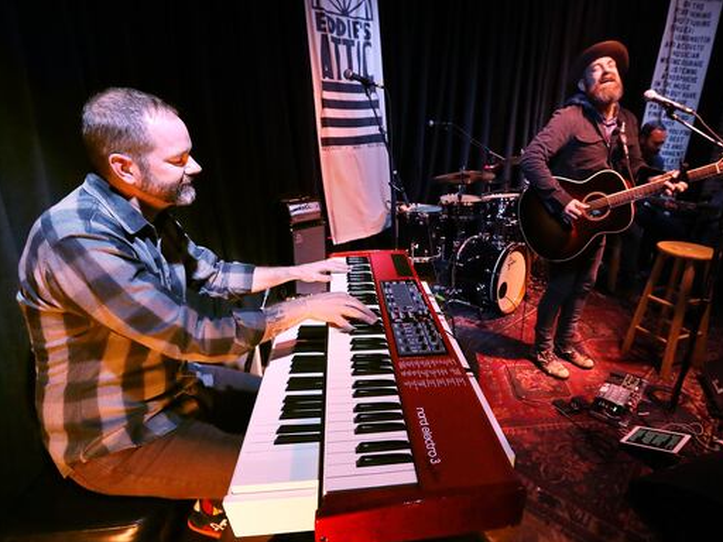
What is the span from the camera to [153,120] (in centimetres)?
123

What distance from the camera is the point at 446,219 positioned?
4.69 m

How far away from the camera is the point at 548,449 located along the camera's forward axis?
7.47 ft

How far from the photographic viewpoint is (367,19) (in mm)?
3794

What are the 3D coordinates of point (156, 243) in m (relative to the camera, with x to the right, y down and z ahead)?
(-0.72, -0.10, 1.44)

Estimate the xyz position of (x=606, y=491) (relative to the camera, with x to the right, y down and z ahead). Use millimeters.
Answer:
(1254, 1129, 2007)

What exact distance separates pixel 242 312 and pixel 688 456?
256 centimetres

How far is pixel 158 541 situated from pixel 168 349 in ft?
1.99

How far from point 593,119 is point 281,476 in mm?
2707

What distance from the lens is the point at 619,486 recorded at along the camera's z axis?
2.04m

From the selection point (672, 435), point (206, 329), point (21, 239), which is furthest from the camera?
point (672, 435)

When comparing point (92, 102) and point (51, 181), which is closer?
point (92, 102)

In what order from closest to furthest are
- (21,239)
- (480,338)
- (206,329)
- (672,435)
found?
1. (206,329)
2. (21,239)
3. (672,435)
4. (480,338)

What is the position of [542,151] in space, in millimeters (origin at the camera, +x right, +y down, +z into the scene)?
(1162, -763, 2518)

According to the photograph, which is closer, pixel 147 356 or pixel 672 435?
pixel 147 356

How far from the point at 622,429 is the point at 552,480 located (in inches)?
27.5

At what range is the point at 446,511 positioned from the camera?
84 centimetres

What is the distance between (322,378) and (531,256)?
404cm

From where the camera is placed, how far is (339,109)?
380cm

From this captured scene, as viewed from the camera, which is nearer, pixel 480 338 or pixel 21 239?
pixel 21 239

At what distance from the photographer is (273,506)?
88 cm

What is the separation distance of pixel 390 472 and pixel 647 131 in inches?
204

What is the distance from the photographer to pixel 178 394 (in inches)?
56.6
